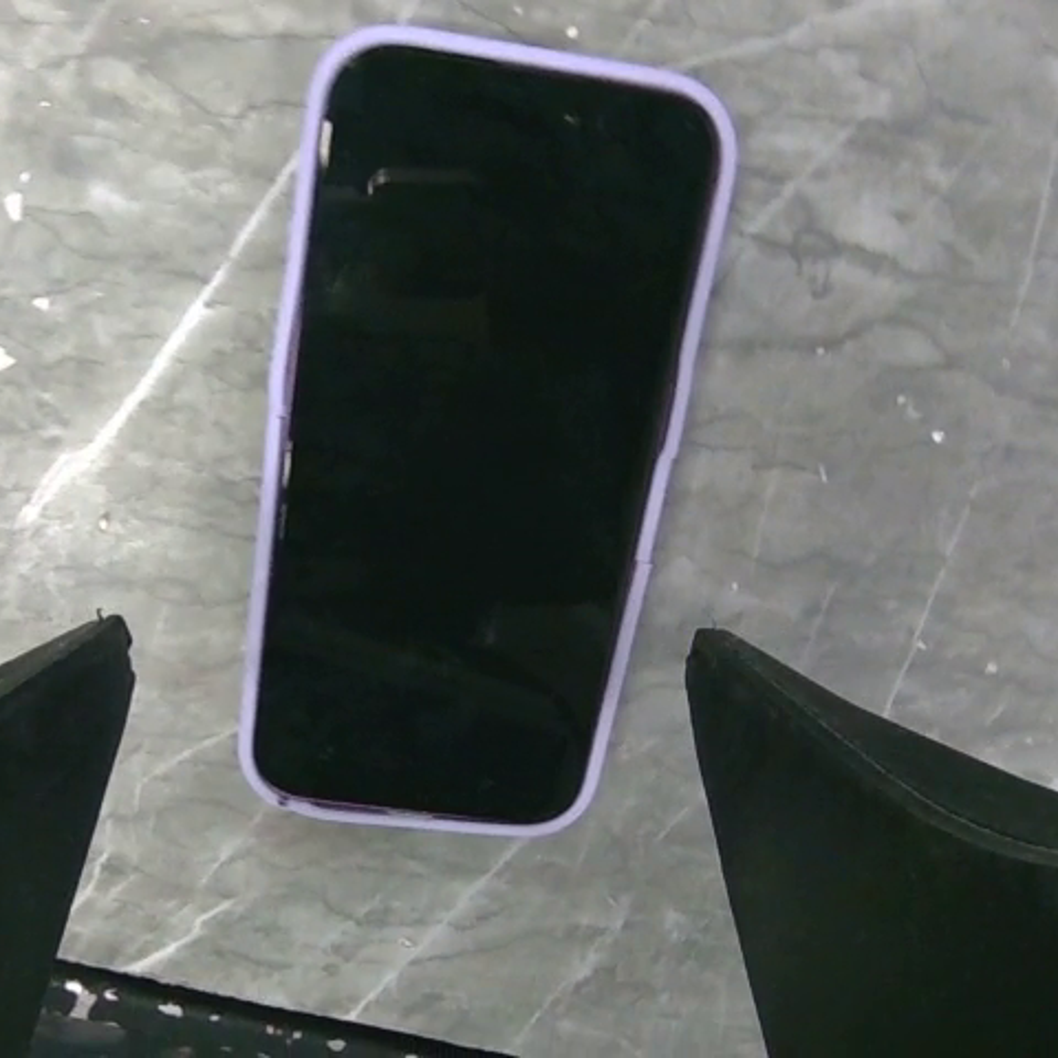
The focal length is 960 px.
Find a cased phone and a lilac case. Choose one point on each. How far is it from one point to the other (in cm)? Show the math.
Cased phone: pixel (516, 170), depth ≈ 17.1 cm
Lilac case: pixel (706, 276), depth ≈ 18.0 cm
Gap in the image plane ≈ 4.0 cm
Depth gap = 18.0 - 17.1 = 0.9 cm
Total distance = sqrt(gap in the image plane^2 + depth gap^2) = sqrt(4.0^2 + 0.9^2) = 4.1 cm
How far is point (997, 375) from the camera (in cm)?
19.2
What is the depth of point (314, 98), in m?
0.171
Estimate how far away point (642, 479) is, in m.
0.191
